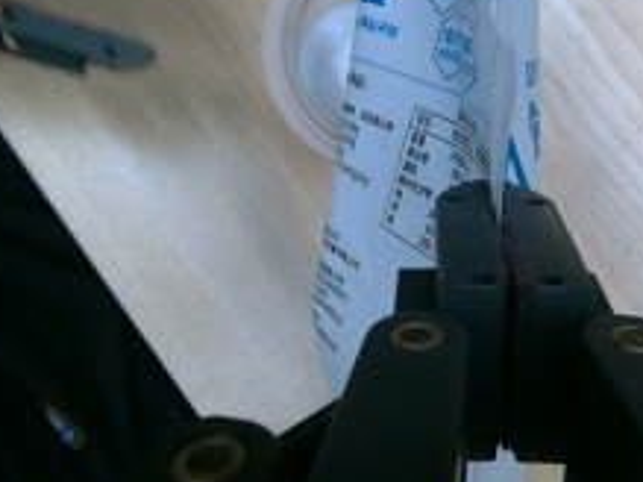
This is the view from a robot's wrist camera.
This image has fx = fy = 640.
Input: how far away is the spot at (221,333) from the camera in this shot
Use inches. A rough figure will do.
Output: Depth: 11 inches.
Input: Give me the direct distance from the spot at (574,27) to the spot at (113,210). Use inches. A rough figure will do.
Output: About 9 inches.
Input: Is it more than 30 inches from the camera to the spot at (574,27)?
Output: No.
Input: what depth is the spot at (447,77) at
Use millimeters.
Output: It's about 127 millimeters away.
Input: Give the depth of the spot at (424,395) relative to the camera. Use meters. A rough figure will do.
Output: The spot at (424,395) sits about 0.06 meters away.
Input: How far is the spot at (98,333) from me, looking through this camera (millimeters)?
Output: About 329 millimeters from the camera.
